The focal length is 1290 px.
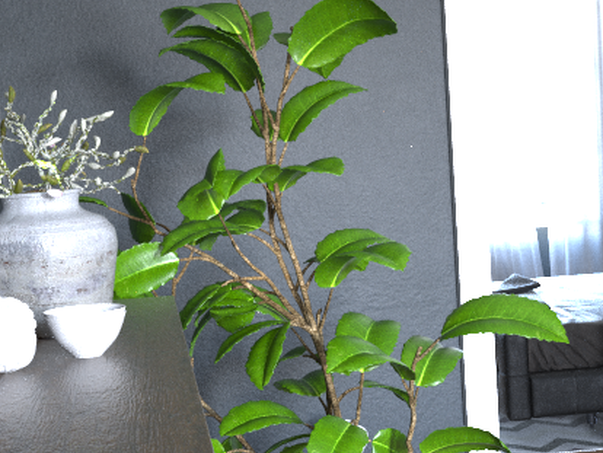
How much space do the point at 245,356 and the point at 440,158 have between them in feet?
2.77

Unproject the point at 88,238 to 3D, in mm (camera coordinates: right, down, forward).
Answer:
(-338, 18, 2029)

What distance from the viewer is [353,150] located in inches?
155

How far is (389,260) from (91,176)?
1.43 meters

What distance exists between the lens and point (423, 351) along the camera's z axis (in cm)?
299

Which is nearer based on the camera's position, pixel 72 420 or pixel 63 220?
pixel 72 420

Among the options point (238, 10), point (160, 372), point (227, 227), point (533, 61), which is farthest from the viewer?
point (533, 61)

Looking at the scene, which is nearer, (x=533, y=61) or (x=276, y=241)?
(x=276, y=241)

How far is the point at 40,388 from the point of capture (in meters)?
1.58

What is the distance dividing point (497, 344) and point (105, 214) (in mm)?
2612

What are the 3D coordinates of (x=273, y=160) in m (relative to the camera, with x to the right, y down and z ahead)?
(-0.06, -0.14, 2.78)

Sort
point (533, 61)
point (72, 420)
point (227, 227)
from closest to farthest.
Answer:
point (72, 420), point (227, 227), point (533, 61)

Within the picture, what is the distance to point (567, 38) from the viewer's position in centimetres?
868

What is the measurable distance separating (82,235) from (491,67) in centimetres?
681

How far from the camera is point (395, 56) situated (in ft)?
12.9

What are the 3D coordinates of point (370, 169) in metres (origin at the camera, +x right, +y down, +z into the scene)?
(0.21, -0.17, 3.94)

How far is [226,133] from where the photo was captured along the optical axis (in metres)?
3.88

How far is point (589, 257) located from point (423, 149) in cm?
504

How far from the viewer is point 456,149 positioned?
3.93 m

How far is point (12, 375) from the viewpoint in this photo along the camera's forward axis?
5.57 ft

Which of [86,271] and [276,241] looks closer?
[86,271]

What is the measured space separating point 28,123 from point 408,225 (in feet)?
3.89

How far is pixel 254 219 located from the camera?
293cm
